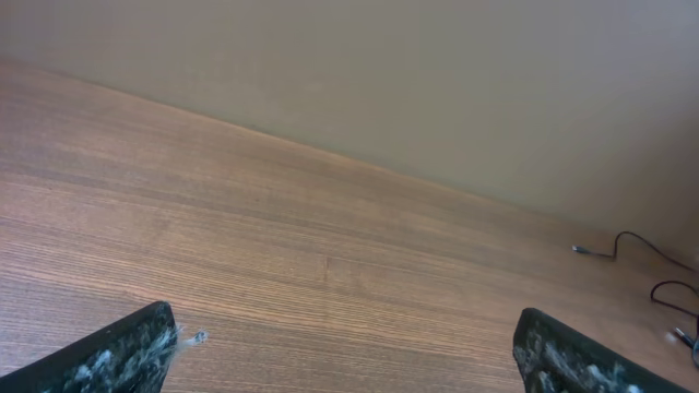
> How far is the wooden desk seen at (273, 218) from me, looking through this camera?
41.1 centimeters
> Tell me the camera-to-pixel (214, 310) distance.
28.4 centimeters
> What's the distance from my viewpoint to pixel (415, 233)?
49.4 centimeters
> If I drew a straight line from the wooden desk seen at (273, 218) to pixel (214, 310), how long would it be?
14.5 centimeters
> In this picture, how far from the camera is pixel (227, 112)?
58.4 centimeters
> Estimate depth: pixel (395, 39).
54.3 centimeters
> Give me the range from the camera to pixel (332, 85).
57.4 centimeters
